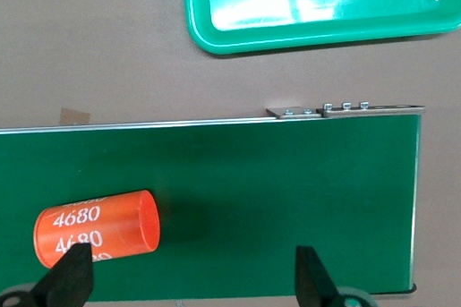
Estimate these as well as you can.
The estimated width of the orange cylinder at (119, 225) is 45 mm.
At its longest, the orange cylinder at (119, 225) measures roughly 92 mm.
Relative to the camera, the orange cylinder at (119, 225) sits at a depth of 245 mm.
